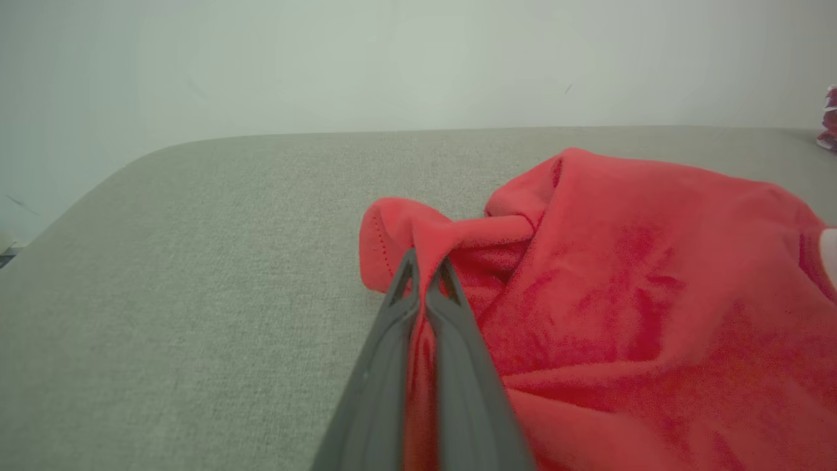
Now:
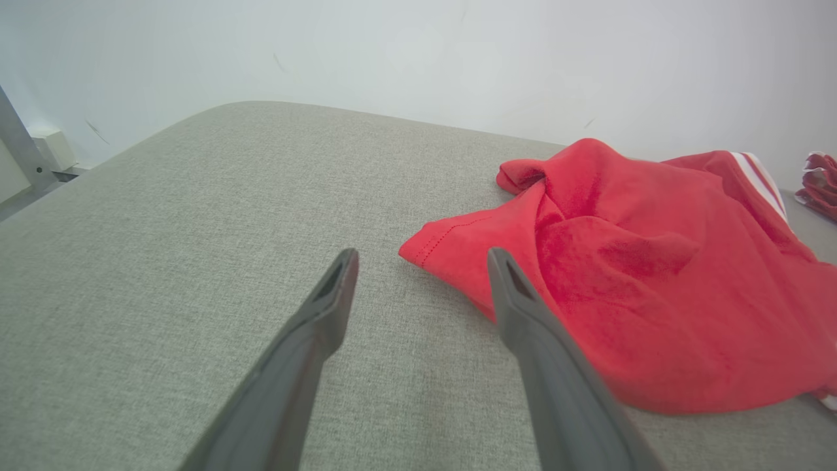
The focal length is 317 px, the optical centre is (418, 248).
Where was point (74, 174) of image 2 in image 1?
[12, 254]
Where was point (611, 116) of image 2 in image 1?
[592, 77]
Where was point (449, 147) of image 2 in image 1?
[409, 170]
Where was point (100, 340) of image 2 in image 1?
out of view
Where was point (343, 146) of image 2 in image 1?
[272, 202]
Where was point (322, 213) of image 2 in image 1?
[243, 331]
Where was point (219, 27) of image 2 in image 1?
[116, 61]
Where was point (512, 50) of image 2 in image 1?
[466, 21]
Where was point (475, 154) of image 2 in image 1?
[443, 173]
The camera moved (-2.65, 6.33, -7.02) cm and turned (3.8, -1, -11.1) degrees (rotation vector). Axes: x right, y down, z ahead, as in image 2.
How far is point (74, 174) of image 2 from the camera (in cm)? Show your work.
In image 1: (12, 254)
Lens distortion: too large to triangulate
Depth ≈ 67.9 cm
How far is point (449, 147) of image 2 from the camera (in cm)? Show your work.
In image 1: (409, 170)
Lens distortion: small
With the camera's turn undone = (409, 170) rotated by (-3.8, 1, 11.1) degrees = (428, 192)
Shift in y = 192 - 147 = 45 px
Pixels from centre = 192 - 248 = -56 px
Depth = (focal length · move down - pixels from centre · move ahead) / shift = (317 · 6.33 - (-56) · (-7.02)) / 45 = (2006.61 - 393.12) / 45 = 1613.49 / 45 = 35.9 cm
